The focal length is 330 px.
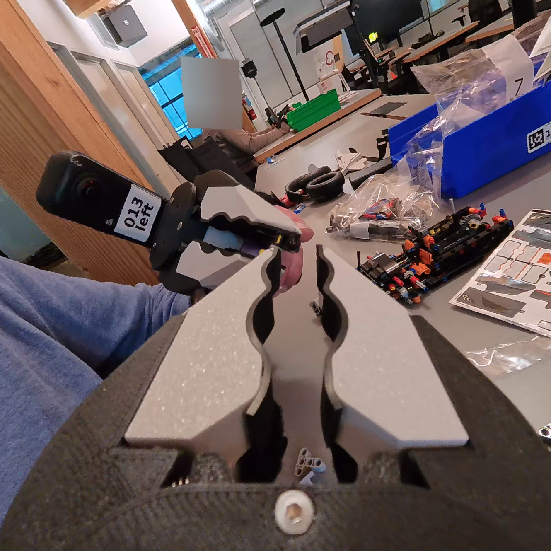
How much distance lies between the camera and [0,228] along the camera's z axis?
3.330 meters

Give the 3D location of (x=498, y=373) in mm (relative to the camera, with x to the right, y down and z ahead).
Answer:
(181, 79, 254)

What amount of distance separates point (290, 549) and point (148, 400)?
0.133ft

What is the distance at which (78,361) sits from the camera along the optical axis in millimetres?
363

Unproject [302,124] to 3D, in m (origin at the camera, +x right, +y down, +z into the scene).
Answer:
(0.159, -0.827, 1.836)

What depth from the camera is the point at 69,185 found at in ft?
0.752

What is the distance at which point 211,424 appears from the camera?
0.216 feet

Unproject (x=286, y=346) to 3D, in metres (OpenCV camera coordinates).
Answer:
(0.016, 0.091, 0.426)

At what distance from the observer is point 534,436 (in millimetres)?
60

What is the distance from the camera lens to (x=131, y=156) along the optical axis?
439.7 cm

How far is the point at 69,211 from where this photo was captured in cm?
23.4

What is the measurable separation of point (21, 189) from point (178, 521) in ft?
2.547

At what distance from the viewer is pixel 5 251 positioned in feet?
10.590

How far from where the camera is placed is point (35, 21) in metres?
3.559
